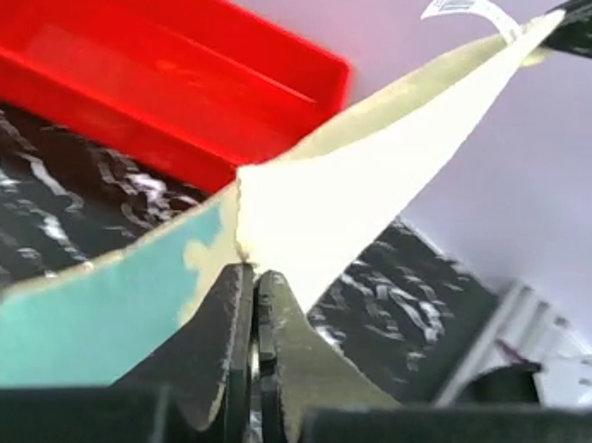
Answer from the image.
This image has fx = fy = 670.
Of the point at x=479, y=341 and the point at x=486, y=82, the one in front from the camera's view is the point at x=486, y=82.
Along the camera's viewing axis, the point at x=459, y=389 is 75 cm out.
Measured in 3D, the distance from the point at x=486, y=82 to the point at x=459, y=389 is 57 cm.
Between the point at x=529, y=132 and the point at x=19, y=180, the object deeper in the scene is the point at x=529, y=132.
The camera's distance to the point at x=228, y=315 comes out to 11 cm.
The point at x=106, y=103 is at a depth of 68 cm.
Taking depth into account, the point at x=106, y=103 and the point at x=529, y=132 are 51 cm apart.
